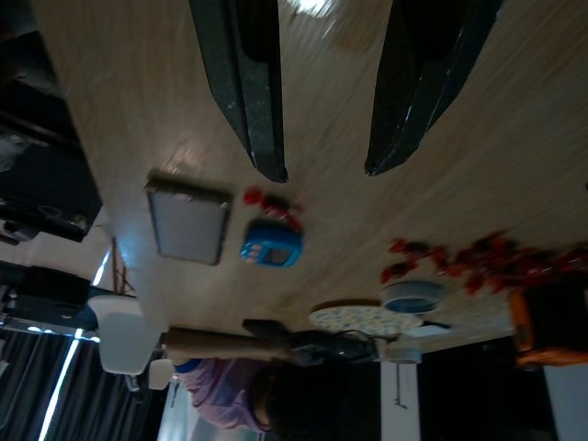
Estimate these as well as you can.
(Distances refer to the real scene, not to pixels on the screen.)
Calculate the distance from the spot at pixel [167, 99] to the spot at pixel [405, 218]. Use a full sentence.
Going straight from the spot at pixel [167, 99] to the spot at pixel [405, 218] covers 213mm.

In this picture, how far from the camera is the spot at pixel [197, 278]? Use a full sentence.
The depth of the spot at pixel [197, 278] is 533mm.

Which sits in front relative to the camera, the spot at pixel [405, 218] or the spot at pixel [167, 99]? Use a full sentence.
Of the spot at pixel [405, 218] and the spot at pixel [167, 99], the shallower in depth is the spot at pixel [167, 99].

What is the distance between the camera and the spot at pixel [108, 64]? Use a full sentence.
In camera coordinates, the spot at pixel [108, 64] has a depth of 203mm.

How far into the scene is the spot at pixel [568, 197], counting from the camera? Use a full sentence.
The distance from the camera to the spot at pixel [568, 197] comes out to 282mm.

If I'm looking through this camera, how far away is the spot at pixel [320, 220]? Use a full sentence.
By my estimate, the spot at pixel [320, 220] is 344mm from the camera.

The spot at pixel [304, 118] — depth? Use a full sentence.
The spot at pixel [304, 118] has a depth from the camera of 228mm.

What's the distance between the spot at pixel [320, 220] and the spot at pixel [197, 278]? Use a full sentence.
The spot at pixel [320, 220] and the spot at pixel [197, 278] are 263mm apart.

